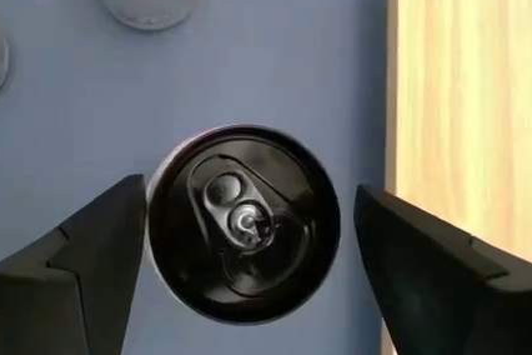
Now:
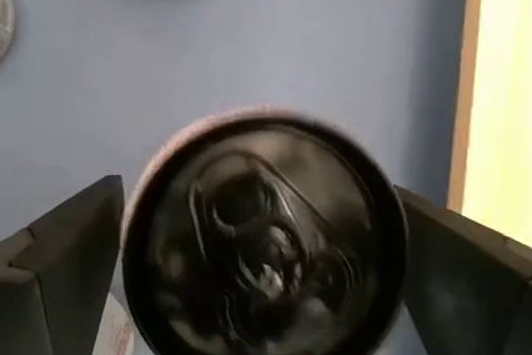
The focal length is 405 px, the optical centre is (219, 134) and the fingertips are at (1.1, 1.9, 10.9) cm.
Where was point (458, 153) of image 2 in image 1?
[390, 167]
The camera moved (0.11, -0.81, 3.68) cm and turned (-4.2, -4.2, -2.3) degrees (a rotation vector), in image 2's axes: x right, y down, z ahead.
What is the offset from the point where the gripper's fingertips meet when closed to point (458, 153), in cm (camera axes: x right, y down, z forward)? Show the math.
Same point in image 1: (390, 167)
Lens distortion: small
With the camera's turn undone = (390, 167) rotated by (4.2, 4.2, 2.3) degrees = (424, 146)
Disparity in x = 424 − 458 = -34 px
Pixels from centre = 424 − 219 = 205 px
Depth = (focal length × move right − pixels from centre × move ahead) / disparity = (405 × 0.11 − 205 × 3.68) / (-34) = (44.55 − 754.4) / (-34) = -709.85 / (-34) = 20.9 cm
Right of the camera ≈ 12.5 cm
Down from the camera ≈ 1.0 cm
From the fingertips = (right, down, depth) − fingertips = (12.5, 1.0, 20.9) − (1.1, 1.9, 10.9) = (11.4, -0.9, 10.0) cm
Between the fingers? no
